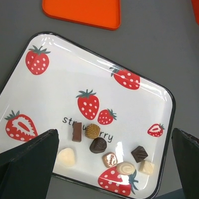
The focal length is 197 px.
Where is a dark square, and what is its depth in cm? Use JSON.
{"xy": [139, 153], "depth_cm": 40.6}
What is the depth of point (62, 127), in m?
0.38
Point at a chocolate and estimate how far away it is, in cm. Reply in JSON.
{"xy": [110, 159], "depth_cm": 38.6}
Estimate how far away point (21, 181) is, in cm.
9.2
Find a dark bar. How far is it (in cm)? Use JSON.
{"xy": [76, 131], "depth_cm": 37.5}
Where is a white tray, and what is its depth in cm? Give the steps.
Location: (65, 72)
Endpoints: (4, 86), (167, 145)
Apparent span = √((167 − 4)² + (145 − 86)²) = 173 px
Real span ≈ 35.3 cm
Distance = focal length × real span / apparent span = 197 × 35.3 / 173 = 40.2 cm
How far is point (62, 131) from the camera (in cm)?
37.6
